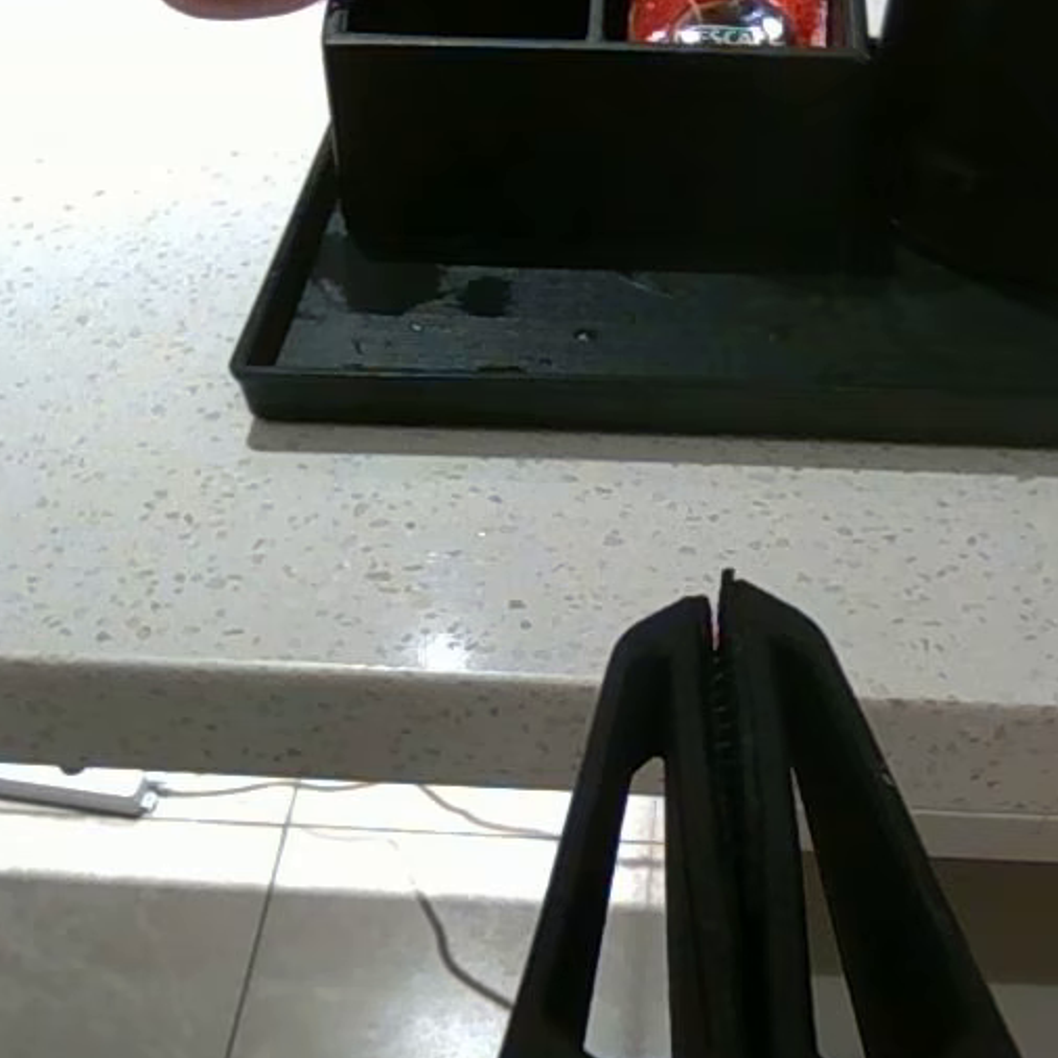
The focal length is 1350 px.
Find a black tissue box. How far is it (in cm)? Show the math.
Location: (542, 143)
Edge pixels: (331, 100), (870, 100)
Span in the image = 870 − 331 = 539 px
Physical span ≈ 15.9 cm
Depth = focal length × physical span ÷ span in the image = 1350 × 15.9 ÷ 539 = 39.8 cm
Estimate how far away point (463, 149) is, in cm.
40.2
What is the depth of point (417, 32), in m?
0.444
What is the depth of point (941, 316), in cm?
38.9
